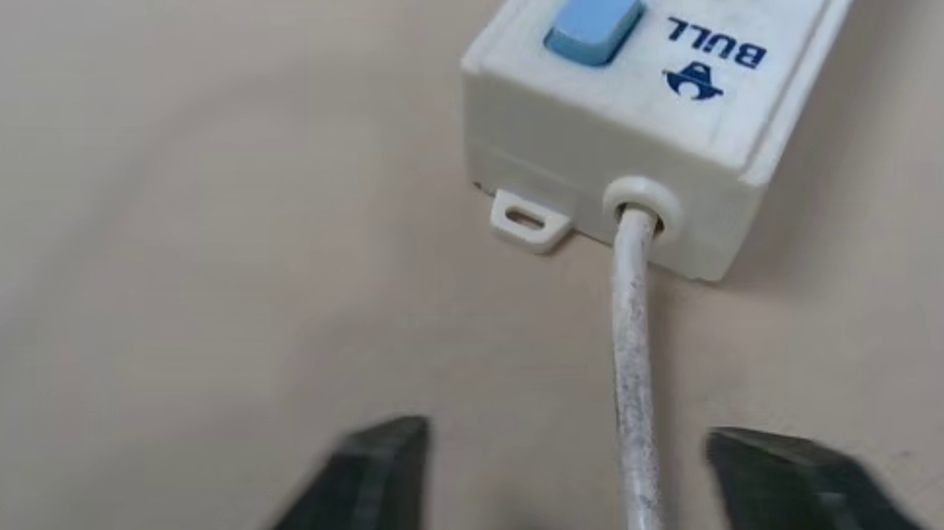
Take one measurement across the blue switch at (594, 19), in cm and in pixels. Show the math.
Physical size ≈ 1.3 cm
Edges: (566, 3), (625, 38)
Apparent size = √((625 - 566)² + (38 - 3)²) = 69 px
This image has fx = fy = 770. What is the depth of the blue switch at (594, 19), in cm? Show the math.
Distance from the camera = focal length · physical size / apparent size = 770 · 1.3 / 69 = 14.5 cm
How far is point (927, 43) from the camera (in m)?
0.21
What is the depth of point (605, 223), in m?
0.17
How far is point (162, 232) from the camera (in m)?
0.17
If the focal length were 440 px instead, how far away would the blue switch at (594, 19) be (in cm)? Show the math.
Distance from the camera = focal length · physical size / apparent size = 440 · 1.3 / 69 = 8.3 cm
